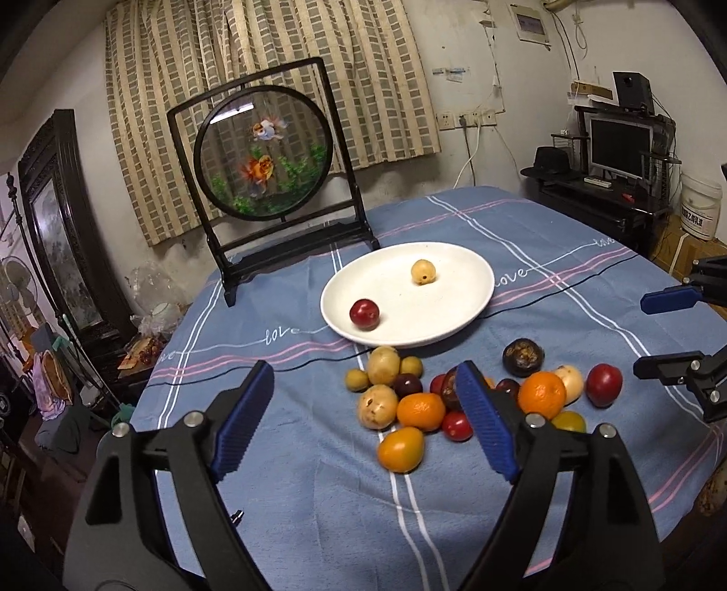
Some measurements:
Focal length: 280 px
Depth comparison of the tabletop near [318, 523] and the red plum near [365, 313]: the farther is the red plum.
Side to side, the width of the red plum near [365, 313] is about 39 millimetres.
